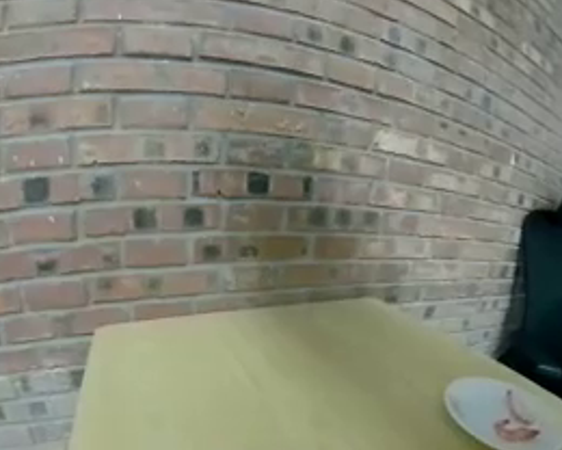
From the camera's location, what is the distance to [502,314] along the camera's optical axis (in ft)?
3.502

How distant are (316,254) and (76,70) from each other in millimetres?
551

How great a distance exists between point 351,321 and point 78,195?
1.745ft

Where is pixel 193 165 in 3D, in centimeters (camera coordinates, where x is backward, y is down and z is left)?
(-57.2, -10.7, 14.8)

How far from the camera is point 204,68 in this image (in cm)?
56.1

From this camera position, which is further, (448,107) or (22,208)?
(448,107)

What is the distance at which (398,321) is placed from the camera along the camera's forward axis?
61.1 centimetres

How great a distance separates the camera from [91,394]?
1.034ft

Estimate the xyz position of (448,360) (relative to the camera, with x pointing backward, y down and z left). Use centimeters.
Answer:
(-45.5, 19.6, -26.9)

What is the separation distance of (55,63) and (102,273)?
35.6 centimetres

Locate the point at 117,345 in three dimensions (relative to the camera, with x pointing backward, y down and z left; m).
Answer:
(-0.449, 0.177, 0.258)

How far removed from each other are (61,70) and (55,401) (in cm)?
60.0

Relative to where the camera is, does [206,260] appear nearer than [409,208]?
Yes

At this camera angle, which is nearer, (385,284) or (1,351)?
(1,351)

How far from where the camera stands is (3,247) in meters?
0.444

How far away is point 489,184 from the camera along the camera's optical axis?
0.911 meters

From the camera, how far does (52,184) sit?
1.560 ft

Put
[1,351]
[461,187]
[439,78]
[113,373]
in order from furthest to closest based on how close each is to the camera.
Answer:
1. [461,187]
2. [439,78]
3. [1,351]
4. [113,373]

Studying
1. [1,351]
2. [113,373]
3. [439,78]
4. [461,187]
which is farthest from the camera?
[461,187]

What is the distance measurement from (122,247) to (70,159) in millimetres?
170

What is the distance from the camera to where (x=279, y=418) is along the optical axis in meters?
0.300

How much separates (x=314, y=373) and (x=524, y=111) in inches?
41.88

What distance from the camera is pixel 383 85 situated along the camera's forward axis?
713mm
